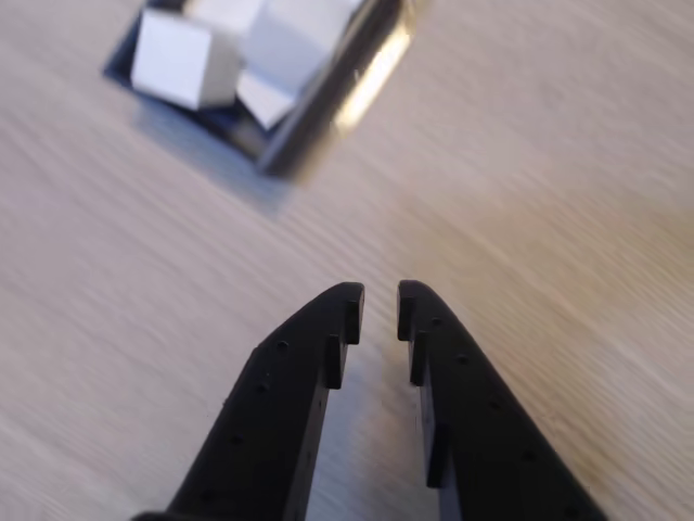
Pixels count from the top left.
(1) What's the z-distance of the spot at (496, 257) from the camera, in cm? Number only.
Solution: 16
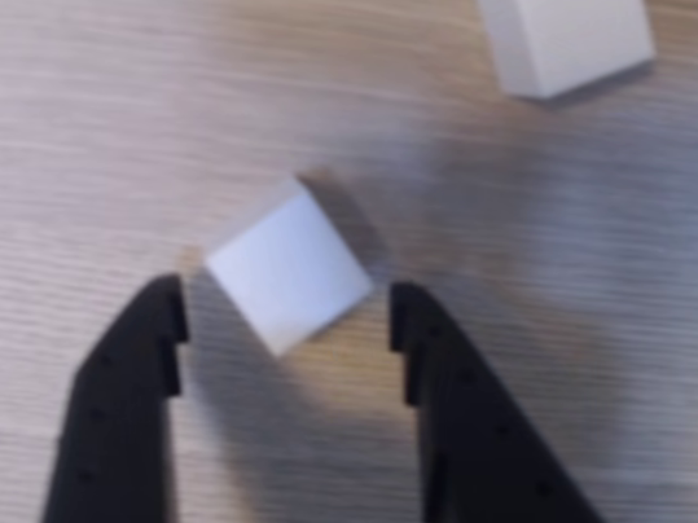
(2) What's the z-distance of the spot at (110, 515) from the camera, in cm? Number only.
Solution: 6
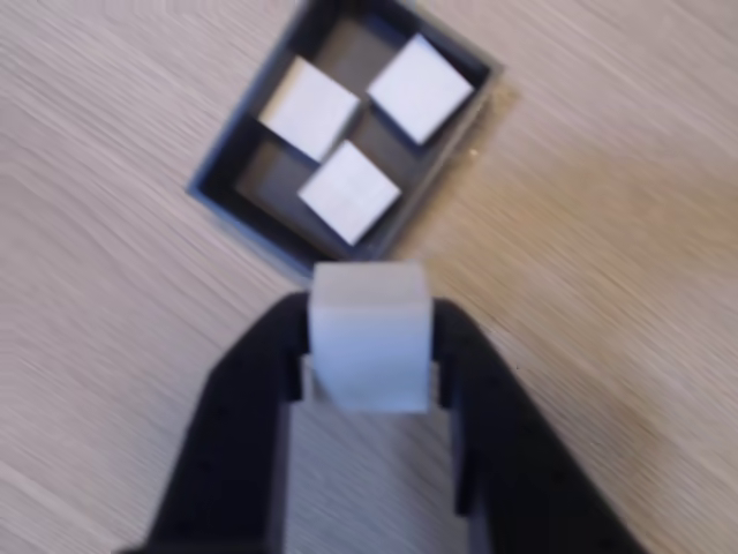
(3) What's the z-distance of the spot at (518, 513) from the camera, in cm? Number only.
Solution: 7
